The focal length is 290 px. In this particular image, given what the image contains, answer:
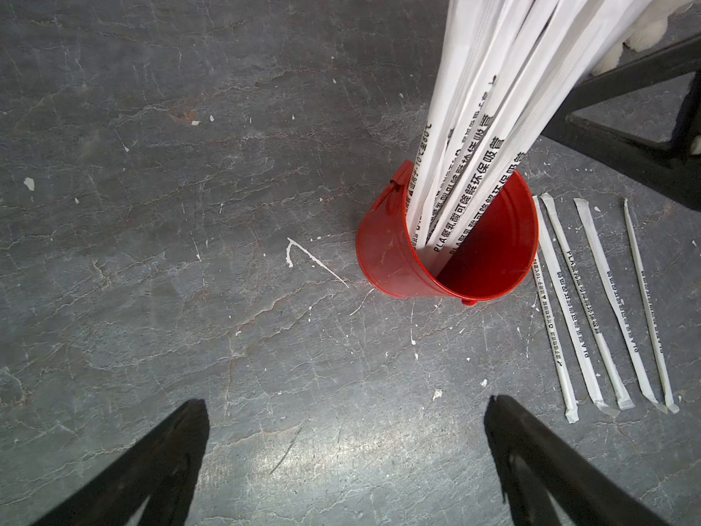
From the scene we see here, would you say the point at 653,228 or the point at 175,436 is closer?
the point at 175,436

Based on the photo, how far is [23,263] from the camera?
22.0 centimetres

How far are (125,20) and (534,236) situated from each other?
372 mm

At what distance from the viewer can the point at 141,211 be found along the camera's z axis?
0.24m

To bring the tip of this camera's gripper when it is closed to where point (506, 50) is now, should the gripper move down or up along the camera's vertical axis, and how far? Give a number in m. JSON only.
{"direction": "up", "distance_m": 0.125}

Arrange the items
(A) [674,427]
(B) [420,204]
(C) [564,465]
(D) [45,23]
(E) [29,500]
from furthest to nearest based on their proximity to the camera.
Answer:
(A) [674,427] → (D) [45,23] → (E) [29,500] → (B) [420,204] → (C) [564,465]

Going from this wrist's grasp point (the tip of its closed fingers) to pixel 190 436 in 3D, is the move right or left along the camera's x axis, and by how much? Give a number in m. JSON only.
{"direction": "left", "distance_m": 0.048}

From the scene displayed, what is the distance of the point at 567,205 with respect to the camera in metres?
0.34

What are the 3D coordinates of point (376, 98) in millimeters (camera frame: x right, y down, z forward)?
(27, -161, 301)

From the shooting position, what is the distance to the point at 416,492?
10.69 inches

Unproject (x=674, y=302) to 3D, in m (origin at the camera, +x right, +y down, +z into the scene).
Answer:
(0.401, 0.045, 0.369)

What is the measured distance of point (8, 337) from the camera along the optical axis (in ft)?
0.70

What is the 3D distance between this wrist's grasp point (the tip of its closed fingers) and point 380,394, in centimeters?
18.9

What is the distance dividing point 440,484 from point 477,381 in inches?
3.65

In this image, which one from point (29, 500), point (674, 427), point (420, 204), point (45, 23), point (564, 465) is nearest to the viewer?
point (564, 465)

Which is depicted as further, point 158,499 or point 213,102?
point 213,102

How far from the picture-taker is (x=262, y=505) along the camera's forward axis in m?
0.24

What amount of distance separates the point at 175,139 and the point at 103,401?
20.3 cm

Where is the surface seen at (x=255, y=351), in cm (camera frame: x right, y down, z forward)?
(-8.1, 6.9, 25.1)

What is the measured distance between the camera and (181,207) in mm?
249

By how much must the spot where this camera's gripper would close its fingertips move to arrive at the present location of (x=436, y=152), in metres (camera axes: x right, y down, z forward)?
(0.044, -0.099, 0.051)

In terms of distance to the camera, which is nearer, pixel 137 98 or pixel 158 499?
pixel 158 499

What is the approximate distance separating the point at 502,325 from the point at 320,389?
195 mm

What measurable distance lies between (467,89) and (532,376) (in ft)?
0.96

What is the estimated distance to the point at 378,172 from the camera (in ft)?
0.96

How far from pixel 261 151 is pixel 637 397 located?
1.563ft

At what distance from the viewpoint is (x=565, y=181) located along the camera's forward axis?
0.35 meters
